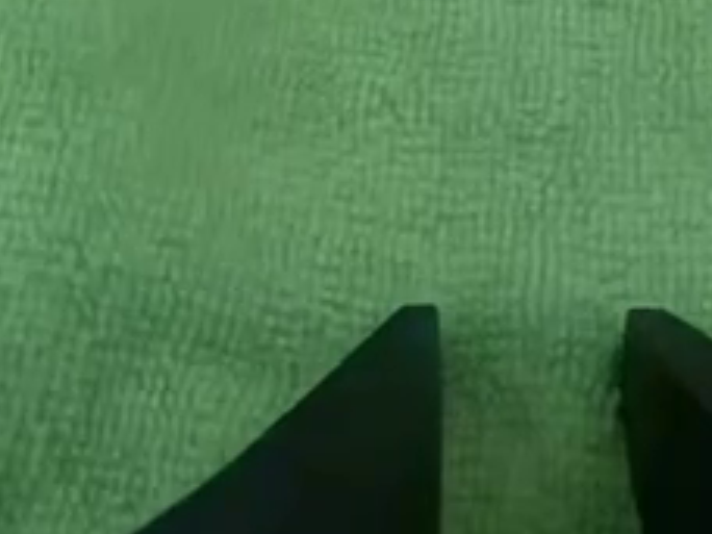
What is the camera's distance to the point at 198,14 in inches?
5.01

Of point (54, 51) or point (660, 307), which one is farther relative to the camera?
point (54, 51)

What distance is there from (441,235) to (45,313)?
0.04 m

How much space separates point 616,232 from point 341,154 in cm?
3.3

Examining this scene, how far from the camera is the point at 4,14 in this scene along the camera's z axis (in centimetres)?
12.7

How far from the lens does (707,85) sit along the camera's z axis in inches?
4.67

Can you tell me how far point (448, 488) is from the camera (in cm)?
10.4

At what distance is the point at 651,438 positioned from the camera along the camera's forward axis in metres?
0.09

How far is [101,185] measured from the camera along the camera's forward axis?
0.392ft

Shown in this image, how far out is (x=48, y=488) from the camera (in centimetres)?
10.8

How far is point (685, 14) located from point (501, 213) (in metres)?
0.04

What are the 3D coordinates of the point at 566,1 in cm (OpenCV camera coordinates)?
(2.7, -3.4, 12.5)

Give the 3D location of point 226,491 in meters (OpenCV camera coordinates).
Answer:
(-0.008, 0.015, 0.069)

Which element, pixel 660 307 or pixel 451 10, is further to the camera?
pixel 451 10

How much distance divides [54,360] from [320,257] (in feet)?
0.10

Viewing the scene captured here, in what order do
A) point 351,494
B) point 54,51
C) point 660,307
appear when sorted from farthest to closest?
point 54,51
point 660,307
point 351,494

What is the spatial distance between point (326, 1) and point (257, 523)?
8.0cm

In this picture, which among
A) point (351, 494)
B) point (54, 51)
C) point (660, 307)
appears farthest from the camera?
point (54, 51)

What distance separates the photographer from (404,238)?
115 mm

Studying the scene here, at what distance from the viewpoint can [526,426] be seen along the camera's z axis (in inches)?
4.17

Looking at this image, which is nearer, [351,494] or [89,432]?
[351,494]

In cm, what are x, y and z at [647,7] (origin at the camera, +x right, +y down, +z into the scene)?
(3.7, -3.3, 12.4)

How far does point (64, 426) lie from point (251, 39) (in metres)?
0.05
